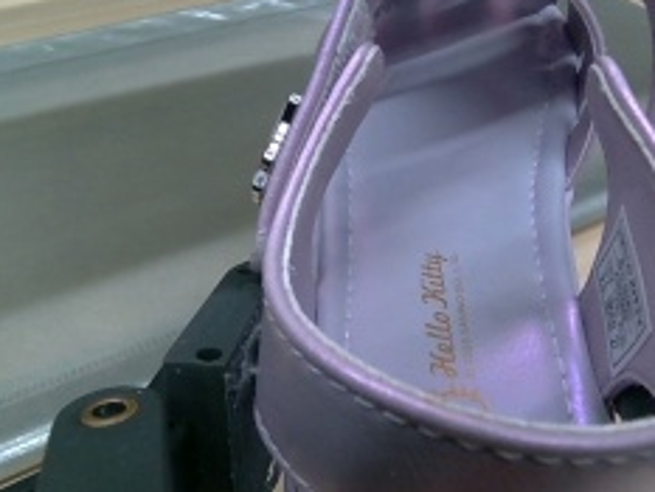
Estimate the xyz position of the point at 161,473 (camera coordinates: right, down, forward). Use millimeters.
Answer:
(-16, 22, 60)

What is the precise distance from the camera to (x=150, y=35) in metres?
0.376

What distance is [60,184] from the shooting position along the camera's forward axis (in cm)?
27.2

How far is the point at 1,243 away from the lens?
0.246 meters

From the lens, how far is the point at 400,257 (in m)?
0.109

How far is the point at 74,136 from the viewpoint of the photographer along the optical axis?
11.82 inches

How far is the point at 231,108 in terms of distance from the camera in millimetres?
309

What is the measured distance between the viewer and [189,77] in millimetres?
336

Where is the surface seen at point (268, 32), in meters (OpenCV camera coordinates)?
(-0.033, -0.126, 0.373)

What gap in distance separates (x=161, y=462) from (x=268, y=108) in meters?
0.261

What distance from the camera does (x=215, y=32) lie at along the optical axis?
37.6cm

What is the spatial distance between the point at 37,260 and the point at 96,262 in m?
0.022

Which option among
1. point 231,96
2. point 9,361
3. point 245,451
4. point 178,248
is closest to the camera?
point 245,451

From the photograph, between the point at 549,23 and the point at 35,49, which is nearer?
the point at 549,23

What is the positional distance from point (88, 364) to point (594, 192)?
194 millimetres

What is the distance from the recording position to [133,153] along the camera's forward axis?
11.29 inches

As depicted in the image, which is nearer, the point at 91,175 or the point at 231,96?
the point at 91,175

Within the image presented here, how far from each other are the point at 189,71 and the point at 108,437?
0.992 feet

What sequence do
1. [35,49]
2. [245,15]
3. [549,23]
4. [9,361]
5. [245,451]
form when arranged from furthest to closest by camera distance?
[245,15], [35,49], [9,361], [549,23], [245,451]

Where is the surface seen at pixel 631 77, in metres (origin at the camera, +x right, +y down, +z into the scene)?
(0.161, -0.090, 0.309)

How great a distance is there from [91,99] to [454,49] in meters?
0.237

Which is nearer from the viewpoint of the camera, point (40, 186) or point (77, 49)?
point (40, 186)

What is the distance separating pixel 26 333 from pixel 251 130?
13.2cm
